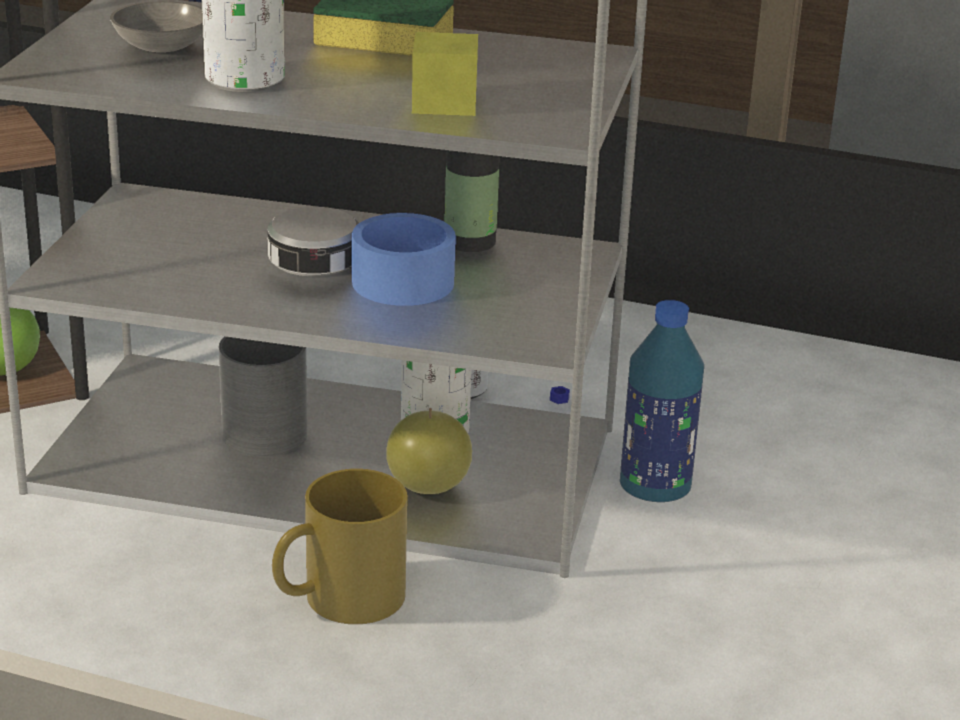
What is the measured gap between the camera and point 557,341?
1542mm

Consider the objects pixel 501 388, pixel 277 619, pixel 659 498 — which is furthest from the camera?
pixel 501 388

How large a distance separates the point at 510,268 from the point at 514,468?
199mm

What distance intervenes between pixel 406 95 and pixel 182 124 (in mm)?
813

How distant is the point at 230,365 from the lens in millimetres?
1694

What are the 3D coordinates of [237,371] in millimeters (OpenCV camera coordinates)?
(-228, 11, 1691)

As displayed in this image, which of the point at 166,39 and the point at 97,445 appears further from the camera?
the point at 97,445

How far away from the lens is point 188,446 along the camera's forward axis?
5.715 ft

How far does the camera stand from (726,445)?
1.803 meters

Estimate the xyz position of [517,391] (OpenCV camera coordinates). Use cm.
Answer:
(3.9, 3.3, 188.4)

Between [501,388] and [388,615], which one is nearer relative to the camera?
[388,615]

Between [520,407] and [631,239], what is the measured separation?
366mm

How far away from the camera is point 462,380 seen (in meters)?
1.725

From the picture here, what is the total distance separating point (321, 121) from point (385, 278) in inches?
7.40

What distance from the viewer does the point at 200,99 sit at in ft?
4.836

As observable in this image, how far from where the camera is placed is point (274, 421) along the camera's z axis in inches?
67.49

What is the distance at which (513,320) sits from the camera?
1.573 m
